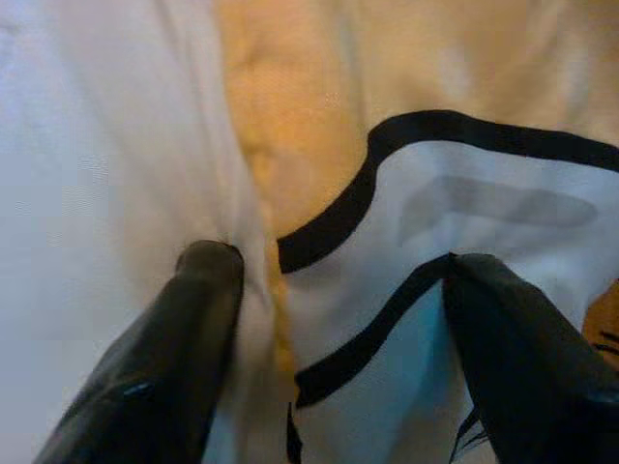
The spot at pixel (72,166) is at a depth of 0.092 metres.
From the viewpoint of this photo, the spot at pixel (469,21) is 0.091 metres away.
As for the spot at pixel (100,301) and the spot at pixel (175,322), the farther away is the spot at pixel (100,301).
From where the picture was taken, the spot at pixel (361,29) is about 0.081 metres away.
